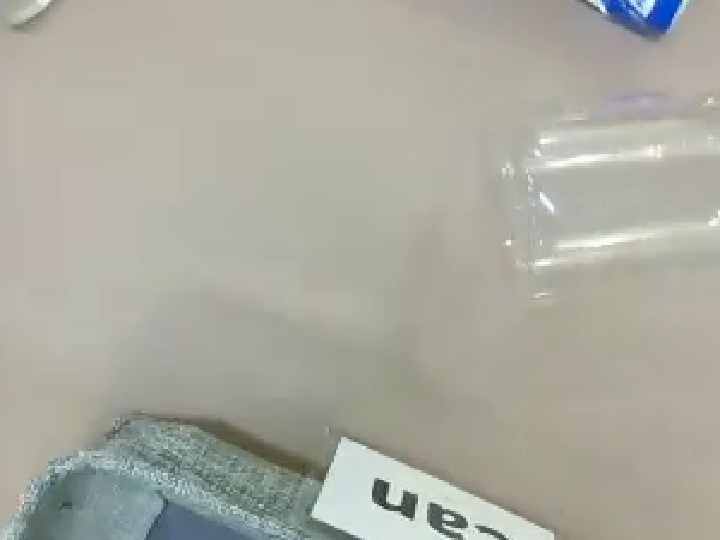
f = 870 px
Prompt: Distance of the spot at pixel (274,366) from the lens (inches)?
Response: 15.3in.

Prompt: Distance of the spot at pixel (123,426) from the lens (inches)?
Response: 14.4in.

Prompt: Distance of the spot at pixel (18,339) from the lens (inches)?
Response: 15.3in.

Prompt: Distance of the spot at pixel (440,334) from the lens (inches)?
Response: 15.3in.

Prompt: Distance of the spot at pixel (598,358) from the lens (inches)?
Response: 15.3in.

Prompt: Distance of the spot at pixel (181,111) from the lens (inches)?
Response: 15.5in.

